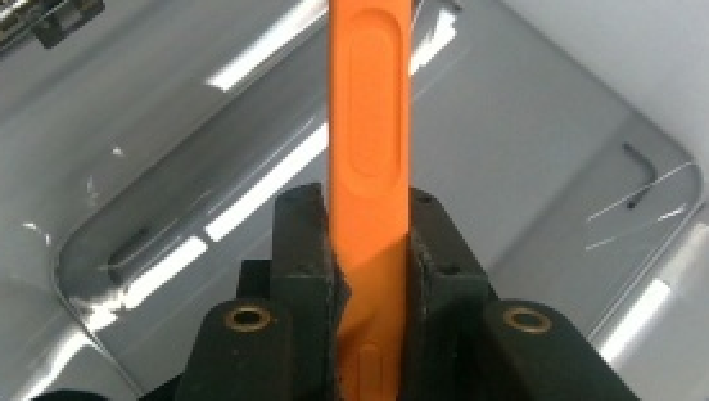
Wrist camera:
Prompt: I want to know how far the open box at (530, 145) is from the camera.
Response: 0.239 m

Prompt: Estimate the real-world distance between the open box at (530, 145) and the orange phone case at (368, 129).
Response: 0.168 m

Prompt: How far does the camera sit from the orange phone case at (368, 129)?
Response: 0.087 m

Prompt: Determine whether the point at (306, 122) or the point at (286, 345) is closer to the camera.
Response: The point at (286, 345)

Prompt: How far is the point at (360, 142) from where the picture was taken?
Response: 0.087 m

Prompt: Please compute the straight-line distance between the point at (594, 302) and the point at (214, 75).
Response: 0.177 m

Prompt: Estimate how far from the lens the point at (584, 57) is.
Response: 0.256 m

